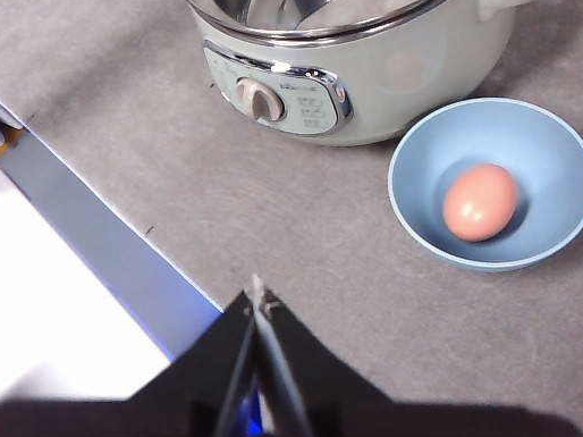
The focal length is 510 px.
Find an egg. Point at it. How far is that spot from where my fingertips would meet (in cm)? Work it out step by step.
Where the fingertips would meet: at (256, 301), depth ≈ 13.4 cm
Egg: at (480, 201), depth ≈ 33.7 cm
Forward = object depth − fingertip depth = 33.7 − 13.4 = 20.3 cm
Right of the fingertips ≈ 14.6 cm
Down from the fingertips ≈ -2.7 cm
Distance = √(forward² + right² + down²) = √(20.3² + 14.6² + (-2.7)²) = 25.2 cm
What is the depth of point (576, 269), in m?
0.339
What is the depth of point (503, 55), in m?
0.425
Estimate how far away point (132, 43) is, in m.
0.566
